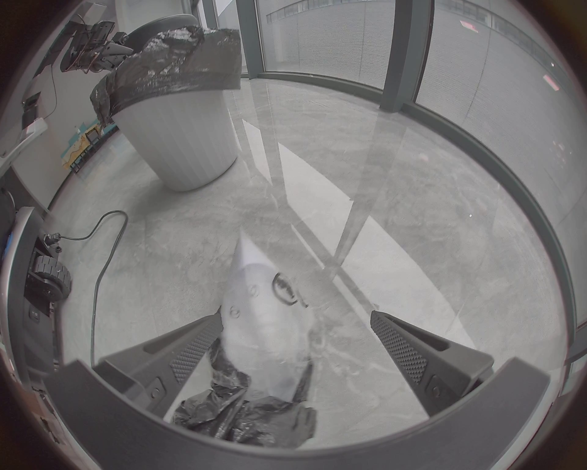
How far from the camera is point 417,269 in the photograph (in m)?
0.172

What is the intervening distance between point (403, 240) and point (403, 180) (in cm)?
13.3

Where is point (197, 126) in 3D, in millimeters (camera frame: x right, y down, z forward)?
(-149, -171, 194)

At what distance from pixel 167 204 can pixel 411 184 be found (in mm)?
474

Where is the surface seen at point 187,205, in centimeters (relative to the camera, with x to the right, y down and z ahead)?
(-19.8, -5.6, 25.9)

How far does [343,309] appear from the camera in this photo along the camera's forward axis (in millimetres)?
161

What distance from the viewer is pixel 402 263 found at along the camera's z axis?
0.178 metres

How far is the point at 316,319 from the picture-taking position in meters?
0.159

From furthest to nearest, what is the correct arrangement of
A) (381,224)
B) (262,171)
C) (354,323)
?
(262,171)
(381,224)
(354,323)

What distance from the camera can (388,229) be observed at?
0.203 meters

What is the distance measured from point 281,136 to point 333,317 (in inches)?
15.39

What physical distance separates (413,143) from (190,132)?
502 mm

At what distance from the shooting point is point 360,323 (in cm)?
15.1

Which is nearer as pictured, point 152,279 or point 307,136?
point 152,279

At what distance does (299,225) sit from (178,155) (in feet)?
0.752

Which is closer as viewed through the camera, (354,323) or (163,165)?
(354,323)

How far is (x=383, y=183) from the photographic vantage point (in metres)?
0.247

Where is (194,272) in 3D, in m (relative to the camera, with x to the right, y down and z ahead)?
(-0.134, 0.050, 0.191)

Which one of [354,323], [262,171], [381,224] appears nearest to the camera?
[354,323]

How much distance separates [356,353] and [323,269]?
0.333 feet

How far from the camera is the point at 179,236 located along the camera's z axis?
0.729 feet

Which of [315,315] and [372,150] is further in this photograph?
[372,150]

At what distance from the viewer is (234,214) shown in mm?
240
